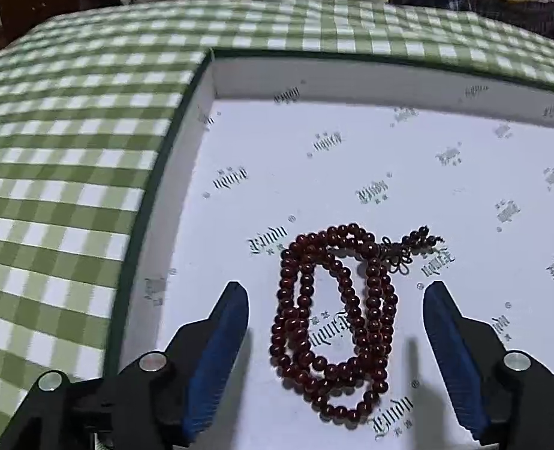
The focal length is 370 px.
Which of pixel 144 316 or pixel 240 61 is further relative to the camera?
pixel 240 61

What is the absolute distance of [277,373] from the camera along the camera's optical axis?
0.428 feet

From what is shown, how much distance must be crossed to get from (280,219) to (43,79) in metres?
0.260

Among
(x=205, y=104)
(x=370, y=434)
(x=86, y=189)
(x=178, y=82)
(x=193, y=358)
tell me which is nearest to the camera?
(x=193, y=358)

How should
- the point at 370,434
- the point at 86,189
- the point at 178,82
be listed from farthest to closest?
the point at 178,82, the point at 86,189, the point at 370,434

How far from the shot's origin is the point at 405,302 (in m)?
0.145

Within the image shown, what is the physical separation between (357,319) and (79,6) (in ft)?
6.933

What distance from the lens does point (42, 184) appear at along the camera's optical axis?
0.189 meters

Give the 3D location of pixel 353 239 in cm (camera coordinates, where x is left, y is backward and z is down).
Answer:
(-3.3, -15.7, 0.6)

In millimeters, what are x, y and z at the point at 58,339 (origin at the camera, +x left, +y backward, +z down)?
(98, -137, 51)

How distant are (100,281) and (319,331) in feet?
0.327

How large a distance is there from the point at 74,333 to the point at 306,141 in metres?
0.155

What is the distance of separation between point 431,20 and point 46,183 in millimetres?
421

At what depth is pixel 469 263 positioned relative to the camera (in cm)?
15.5

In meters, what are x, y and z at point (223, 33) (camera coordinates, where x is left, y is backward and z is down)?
(0.052, -0.288, -0.163)

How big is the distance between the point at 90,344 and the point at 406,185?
17.1 centimetres

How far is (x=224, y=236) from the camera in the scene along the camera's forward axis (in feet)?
0.546

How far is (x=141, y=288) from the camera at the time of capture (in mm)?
128

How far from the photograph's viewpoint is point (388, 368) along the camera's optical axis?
130 millimetres

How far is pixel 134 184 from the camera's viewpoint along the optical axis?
0.188 m

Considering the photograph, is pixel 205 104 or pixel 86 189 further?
pixel 205 104

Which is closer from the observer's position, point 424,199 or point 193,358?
point 193,358

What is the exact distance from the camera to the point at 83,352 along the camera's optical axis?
135 millimetres
